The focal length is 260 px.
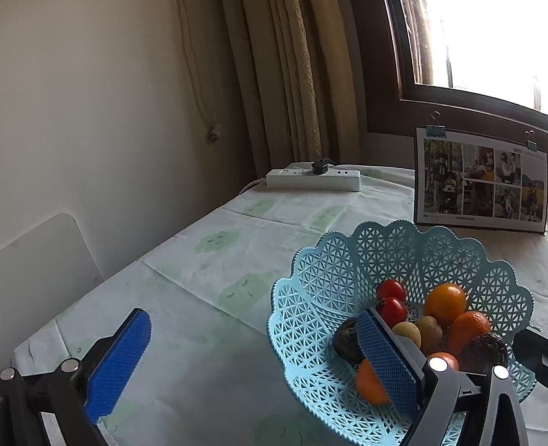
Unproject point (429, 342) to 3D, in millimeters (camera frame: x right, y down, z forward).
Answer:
(118, 85, 152)

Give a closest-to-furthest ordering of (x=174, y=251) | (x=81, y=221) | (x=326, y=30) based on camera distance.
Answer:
(x=174, y=251) < (x=81, y=221) < (x=326, y=30)

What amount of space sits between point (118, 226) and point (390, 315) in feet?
2.02

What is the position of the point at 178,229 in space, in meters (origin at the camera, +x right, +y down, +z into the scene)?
(-0.277, 0.016, 0.716)

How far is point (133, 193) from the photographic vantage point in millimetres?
581

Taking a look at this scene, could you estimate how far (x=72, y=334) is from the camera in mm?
202

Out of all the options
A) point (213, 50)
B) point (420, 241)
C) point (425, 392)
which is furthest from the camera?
point (213, 50)

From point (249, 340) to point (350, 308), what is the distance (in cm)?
9.3

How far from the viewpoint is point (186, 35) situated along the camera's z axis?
1.915 feet

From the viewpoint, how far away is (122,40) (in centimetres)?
44.4

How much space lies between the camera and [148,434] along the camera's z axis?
0.393 feet

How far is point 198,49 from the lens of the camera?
631 millimetres

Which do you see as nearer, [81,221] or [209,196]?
[81,221]

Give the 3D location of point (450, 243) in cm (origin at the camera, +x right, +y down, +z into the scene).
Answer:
(17.5, 1.7, 21.1)

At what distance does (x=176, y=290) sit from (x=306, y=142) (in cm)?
61.3

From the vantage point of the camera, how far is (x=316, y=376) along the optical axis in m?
0.14

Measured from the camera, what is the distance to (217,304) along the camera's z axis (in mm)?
242

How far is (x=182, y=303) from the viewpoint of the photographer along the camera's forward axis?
24.7cm

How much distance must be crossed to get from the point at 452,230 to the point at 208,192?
0.67 meters

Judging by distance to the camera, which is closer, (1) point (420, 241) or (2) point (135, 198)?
(1) point (420, 241)

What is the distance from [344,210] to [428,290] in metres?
0.20

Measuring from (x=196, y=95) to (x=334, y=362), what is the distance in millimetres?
752

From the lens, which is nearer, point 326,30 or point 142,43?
point 142,43
